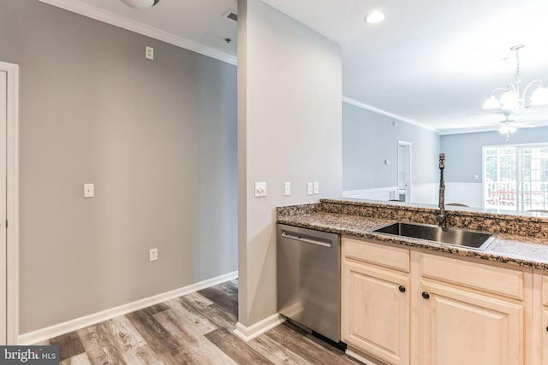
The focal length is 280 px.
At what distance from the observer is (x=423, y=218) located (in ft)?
6.89

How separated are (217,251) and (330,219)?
5.04ft

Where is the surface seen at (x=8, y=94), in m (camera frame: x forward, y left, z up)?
(1.99, 1.91, 0.63)

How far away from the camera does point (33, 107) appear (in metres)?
2.10

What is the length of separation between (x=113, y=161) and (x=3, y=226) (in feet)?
2.86

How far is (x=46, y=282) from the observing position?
2158 millimetres

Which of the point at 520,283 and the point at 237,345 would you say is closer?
the point at 520,283

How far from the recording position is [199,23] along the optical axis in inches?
102

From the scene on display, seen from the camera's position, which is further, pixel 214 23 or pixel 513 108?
pixel 513 108

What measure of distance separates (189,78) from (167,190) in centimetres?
123

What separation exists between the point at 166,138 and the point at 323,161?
162 cm

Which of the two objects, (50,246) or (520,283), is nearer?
(520,283)

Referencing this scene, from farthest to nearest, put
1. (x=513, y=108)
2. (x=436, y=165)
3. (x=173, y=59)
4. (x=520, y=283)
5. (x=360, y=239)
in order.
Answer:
(x=436, y=165) > (x=513, y=108) > (x=173, y=59) > (x=360, y=239) > (x=520, y=283)

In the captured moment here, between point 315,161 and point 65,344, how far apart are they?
8.28 ft

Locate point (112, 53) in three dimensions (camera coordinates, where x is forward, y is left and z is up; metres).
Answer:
(2.47, 1.44, 1.16)

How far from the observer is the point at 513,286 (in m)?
1.30

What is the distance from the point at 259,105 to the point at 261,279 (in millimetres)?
1427

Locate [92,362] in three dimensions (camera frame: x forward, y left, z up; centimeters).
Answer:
(187, 123, -123)

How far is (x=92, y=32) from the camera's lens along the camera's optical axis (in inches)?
93.0

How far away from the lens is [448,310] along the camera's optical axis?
1.49 metres

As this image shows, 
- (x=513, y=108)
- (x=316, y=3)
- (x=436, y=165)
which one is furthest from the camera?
(x=436, y=165)

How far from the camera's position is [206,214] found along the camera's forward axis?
3.13 meters

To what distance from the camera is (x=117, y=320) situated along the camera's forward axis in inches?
95.5
